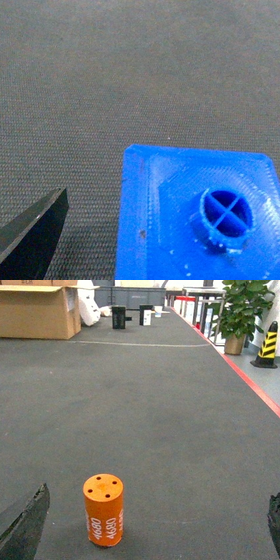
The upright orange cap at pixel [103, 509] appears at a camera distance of 28.3 cm.
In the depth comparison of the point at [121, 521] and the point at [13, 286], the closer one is the point at [121, 521].
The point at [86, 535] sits 32.9 cm from the camera.
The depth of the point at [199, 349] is 129.3 cm.
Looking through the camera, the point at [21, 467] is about 44.5 cm away.
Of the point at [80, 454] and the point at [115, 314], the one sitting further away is the point at [115, 314].
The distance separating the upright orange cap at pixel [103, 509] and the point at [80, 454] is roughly 21.8 cm.
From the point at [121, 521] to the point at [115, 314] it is 163.6 cm.
